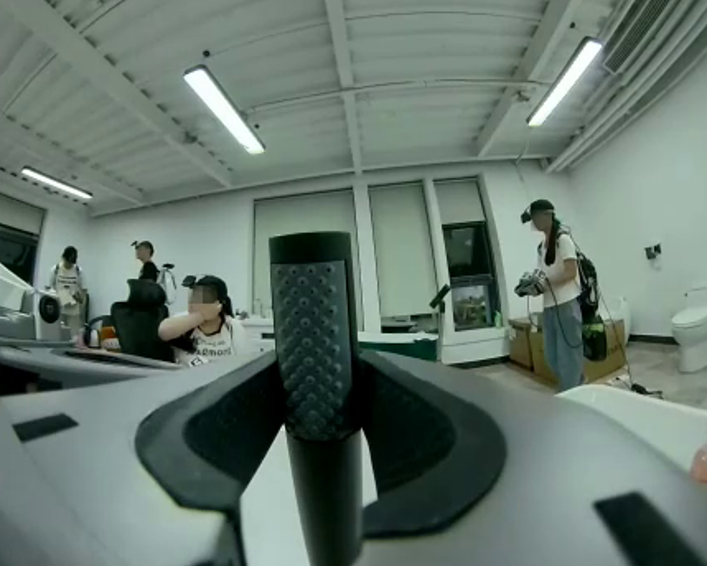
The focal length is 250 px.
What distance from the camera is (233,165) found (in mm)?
3051

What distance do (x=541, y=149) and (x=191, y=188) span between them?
5.587 meters

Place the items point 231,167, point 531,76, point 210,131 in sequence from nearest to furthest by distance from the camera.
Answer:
point 531,76 < point 210,131 < point 231,167

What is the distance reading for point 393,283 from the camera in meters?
3.449

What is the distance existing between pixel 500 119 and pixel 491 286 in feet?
7.347

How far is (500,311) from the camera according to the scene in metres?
3.380

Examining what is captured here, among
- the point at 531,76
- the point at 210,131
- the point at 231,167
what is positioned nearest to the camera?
the point at 531,76

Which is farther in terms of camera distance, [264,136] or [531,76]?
[264,136]

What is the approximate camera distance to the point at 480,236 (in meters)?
3.498

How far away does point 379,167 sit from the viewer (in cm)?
318.3

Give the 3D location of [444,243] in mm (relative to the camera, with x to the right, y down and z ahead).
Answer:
(1244, -509, 3314)

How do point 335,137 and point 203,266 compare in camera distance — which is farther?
point 203,266

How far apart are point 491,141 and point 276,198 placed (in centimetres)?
318.4

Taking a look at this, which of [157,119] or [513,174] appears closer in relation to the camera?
[157,119]

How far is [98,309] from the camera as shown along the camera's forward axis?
362.1 cm

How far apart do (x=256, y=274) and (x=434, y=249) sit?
258.0cm

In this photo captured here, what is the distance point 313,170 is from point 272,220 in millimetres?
999

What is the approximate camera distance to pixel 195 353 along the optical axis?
1259 millimetres

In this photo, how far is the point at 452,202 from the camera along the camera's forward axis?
137.55 inches

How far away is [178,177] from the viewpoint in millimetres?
3123

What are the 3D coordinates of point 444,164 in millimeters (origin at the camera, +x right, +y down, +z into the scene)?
(1400, -1713, 3363)

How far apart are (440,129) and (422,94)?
74.3cm

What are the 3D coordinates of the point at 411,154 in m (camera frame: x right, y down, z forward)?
(0.844, -1.748, 3.132)
